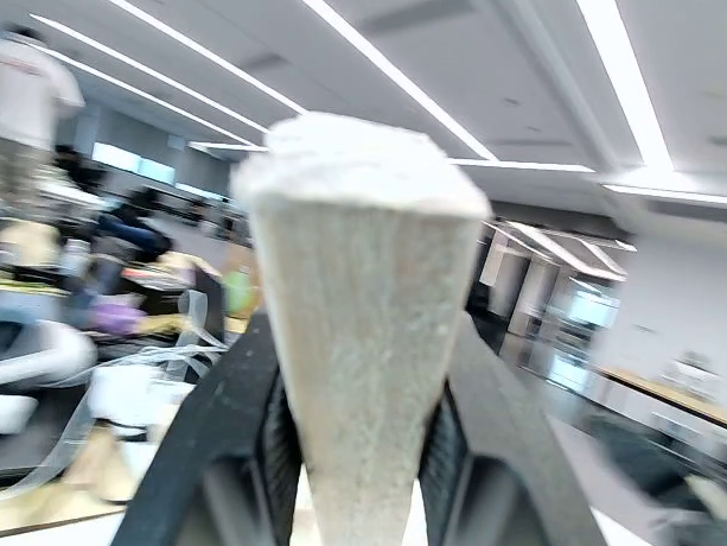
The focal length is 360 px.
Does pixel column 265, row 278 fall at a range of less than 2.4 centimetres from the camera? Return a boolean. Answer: False
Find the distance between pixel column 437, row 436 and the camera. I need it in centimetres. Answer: 6.1 centimetres, roughly.
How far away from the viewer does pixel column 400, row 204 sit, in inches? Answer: Roughly 1.9 inches.
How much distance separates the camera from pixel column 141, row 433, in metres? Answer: Somewhere near 0.557 metres.
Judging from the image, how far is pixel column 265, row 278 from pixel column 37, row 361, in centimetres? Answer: Best guess: 68.9 centimetres.
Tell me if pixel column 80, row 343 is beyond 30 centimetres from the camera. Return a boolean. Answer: True
